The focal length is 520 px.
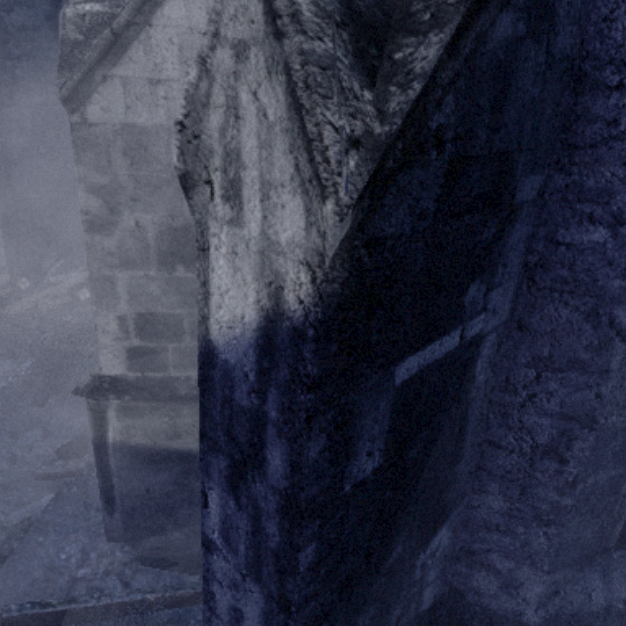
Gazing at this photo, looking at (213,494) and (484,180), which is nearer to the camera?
(484,180)

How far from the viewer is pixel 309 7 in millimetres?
1059

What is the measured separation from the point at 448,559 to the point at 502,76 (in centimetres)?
236

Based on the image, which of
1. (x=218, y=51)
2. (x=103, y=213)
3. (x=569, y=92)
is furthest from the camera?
(x=103, y=213)

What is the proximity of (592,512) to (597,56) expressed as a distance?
82.3 inches

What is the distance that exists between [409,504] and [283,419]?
2.98 feet

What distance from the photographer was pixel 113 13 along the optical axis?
374 cm

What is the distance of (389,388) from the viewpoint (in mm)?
1623

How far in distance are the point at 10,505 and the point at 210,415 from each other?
242 inches

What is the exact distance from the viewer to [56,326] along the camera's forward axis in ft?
34.3

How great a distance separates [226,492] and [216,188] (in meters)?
1.01

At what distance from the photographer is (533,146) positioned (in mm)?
1769

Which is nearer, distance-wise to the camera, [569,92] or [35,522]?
[569,92]

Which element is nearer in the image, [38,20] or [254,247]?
[254,247]

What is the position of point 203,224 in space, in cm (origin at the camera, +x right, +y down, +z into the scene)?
(-31, -25, 147)

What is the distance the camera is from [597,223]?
198cm

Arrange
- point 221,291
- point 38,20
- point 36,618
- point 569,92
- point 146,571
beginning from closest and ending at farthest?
1. point 221,291
2. point 569,92
3. point 36,618
4. point 146,571
5. point 38,20

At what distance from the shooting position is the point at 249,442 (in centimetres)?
160

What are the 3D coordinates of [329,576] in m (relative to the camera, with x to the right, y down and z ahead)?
(0.05, 0.87, 1.77)

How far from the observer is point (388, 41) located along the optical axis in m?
1.21

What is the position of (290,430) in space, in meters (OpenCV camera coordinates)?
(-0.06, 0.32, 1.45)

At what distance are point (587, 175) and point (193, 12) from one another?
9.74 feet

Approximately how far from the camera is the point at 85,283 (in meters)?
11.3
